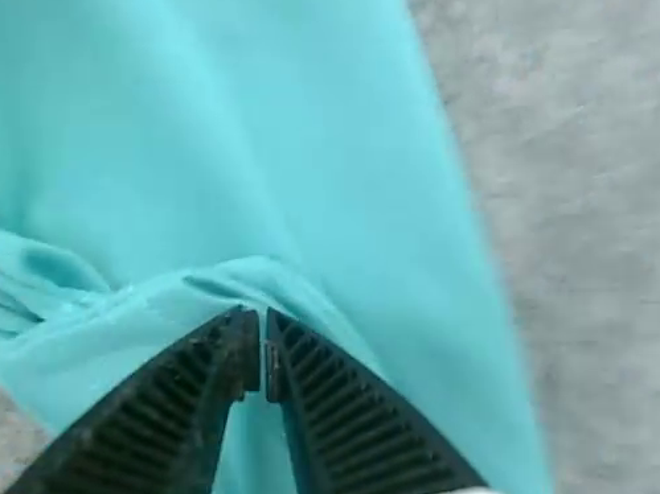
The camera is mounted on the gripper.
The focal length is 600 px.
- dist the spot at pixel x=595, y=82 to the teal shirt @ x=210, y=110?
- 9.5 centimeters
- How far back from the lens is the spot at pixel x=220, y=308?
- 14.1 centimeters
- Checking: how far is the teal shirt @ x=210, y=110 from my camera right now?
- 13.4 centimeters
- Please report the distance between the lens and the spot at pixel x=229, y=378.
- 11.5 centimeters
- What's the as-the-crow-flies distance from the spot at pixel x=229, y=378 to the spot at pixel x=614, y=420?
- 12.5 centimeters
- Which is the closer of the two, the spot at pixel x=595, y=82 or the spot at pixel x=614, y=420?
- the spot at pixel x=595, y=82
